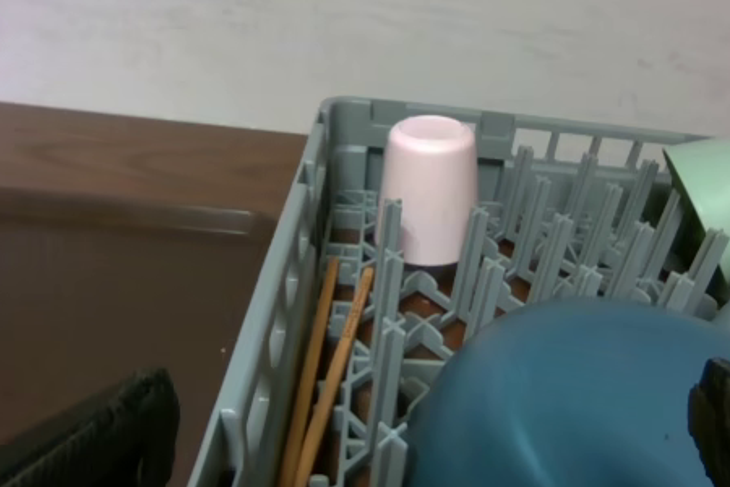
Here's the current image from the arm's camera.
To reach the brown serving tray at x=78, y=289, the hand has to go left.
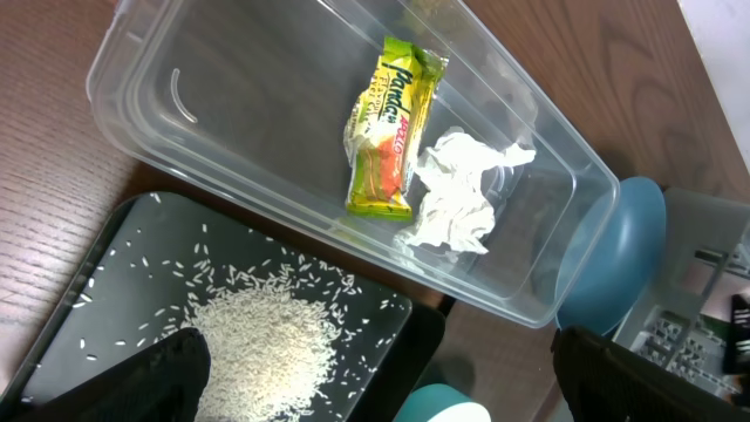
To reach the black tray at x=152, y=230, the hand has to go left.
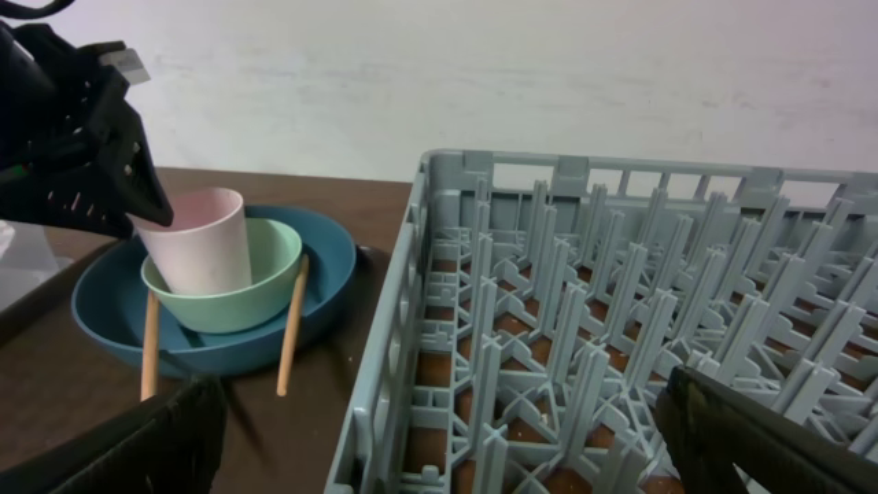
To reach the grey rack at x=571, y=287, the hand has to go right.
